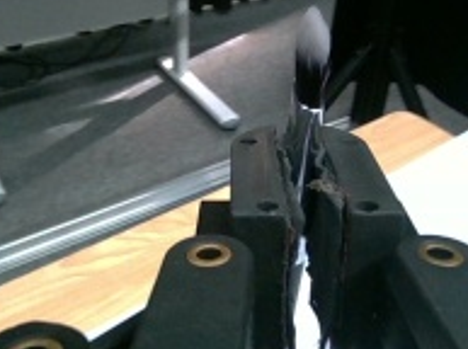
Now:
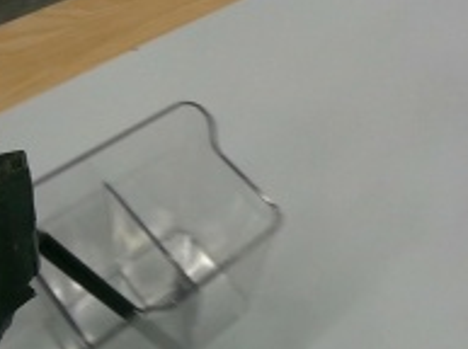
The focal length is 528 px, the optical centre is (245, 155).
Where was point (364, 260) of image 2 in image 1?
out of view
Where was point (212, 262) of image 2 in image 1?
out of view
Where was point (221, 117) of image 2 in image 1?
hidden
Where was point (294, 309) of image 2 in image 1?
out of view
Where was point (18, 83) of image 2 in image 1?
[98, 302]
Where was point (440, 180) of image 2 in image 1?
out of view
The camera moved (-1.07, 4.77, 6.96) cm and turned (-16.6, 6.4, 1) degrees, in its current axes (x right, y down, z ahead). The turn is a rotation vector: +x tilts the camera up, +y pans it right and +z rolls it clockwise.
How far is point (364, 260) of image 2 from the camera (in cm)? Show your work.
Match in image 1: out of view, so can't triangulate
Depth by eye ≈ 29.4 cm
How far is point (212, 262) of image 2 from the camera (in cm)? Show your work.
Match in image 1: out of view, so can't triangulate
Depth by eye ≈ 27.5 cm
